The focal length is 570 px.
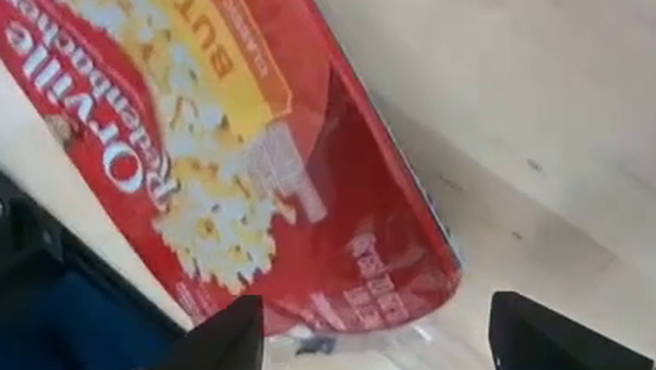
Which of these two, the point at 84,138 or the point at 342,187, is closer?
the point at 342,187

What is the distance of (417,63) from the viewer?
105 millimetres

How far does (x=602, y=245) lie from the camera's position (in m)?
0.101

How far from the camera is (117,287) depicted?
9.35 inches

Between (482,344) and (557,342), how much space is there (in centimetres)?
5.3

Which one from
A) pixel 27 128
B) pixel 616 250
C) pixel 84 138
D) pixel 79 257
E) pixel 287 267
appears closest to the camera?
pixel 616 250

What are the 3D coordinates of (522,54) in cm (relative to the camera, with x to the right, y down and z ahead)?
(3.2, -2.1, 9.4)

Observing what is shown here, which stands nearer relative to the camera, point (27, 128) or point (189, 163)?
point (189, 163)

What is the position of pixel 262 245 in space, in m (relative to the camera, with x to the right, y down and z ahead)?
(-0.014, 0.013, 0.122)

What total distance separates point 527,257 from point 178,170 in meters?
0.079

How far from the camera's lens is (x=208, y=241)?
134mm

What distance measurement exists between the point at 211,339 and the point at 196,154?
53mm

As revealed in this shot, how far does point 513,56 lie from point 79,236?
19.5 centimetres

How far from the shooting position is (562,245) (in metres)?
0.105

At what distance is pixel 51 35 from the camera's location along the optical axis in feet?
0.460

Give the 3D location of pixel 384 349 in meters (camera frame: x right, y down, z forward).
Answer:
(0.015, 0.045, 0.152)

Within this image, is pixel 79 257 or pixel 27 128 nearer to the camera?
pixel 27 128

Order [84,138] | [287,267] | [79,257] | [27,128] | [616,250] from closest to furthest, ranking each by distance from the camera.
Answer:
[616,250] → [287,267] → [84,138] → [27,128] → [79,257]

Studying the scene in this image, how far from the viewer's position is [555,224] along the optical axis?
0.341 feet

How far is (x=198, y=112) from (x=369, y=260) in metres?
0.048

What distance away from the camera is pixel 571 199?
10.0 cm

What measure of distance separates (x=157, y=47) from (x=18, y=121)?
121mm

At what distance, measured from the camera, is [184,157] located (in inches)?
5.10
